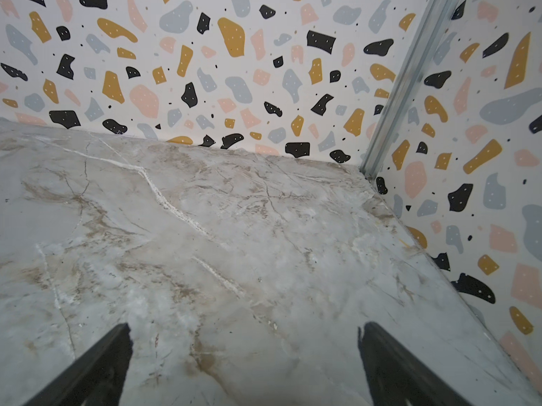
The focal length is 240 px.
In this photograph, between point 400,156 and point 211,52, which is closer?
point 211,52

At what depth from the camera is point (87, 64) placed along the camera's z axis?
1.342 feet

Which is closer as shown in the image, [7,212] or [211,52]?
[7,212]

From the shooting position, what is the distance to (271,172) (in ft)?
1.433

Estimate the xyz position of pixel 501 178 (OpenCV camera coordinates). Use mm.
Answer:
(284, -29, 327)

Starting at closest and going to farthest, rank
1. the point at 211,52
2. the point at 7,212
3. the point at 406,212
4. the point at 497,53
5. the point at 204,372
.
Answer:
the point at 204,372 < the point at 7,212 < the point at 497,53 < the point at 211,52 < the point at 406,212

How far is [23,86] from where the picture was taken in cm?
41.1

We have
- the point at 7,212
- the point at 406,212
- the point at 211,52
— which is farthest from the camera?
the point at 406,212

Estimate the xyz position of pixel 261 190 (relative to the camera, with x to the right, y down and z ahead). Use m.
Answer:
(-0.017, -0.019, 0.381)

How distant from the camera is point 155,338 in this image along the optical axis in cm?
18.1

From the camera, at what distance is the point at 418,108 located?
0.462m

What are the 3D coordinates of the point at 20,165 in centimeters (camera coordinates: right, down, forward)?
(-36.4, -5.1, 30.8)

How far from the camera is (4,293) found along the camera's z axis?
0.582 ft

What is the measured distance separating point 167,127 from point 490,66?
1.755 feet

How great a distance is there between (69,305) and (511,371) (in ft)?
1.265

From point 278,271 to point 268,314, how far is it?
0.050 meters

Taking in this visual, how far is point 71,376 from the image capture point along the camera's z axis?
0.062 m

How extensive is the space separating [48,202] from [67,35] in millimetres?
315

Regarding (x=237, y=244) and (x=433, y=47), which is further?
(x=433, y=47)

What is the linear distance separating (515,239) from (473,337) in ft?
0.437

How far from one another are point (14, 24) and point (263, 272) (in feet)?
1.886

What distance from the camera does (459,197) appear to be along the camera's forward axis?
1.225 feet

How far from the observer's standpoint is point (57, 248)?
0.220 metres
